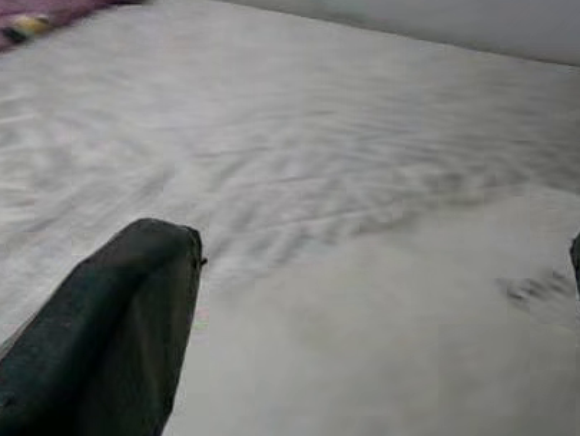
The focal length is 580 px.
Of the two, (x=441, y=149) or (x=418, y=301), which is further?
(x=441, y=149)

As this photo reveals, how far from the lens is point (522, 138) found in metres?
0.920

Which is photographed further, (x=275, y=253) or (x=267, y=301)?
(x=275, y=253)

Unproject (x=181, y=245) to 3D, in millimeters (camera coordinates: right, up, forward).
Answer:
(-17, -4, 95)

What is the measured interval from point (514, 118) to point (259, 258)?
1.854 ft

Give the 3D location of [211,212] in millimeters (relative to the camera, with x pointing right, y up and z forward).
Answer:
(-97, 7, 744)

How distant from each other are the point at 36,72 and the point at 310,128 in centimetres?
51.9

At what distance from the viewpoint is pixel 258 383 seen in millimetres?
346

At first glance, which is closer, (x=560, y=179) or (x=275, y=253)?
(x=275, y=253)

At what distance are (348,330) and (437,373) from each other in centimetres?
6.1

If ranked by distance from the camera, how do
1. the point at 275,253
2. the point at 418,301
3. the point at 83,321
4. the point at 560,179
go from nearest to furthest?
the point at 83,321 → the point at 418,301 → the point at 275,253 → the point at 560,179

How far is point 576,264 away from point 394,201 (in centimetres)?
67.2

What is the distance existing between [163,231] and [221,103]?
0.920 metres

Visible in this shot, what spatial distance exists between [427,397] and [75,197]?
1.874 ft

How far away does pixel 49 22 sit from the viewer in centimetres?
125.4

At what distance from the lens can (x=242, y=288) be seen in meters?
0.445

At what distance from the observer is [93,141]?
34.82 inches

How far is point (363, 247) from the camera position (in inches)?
18.48

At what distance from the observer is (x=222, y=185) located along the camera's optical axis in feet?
2.602

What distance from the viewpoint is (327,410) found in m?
0.326

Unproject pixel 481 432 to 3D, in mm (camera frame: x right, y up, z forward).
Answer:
(107, -120, 321)

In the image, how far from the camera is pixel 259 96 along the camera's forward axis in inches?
40.23

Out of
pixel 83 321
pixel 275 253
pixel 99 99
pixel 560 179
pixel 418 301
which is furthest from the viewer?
pixel 99 99
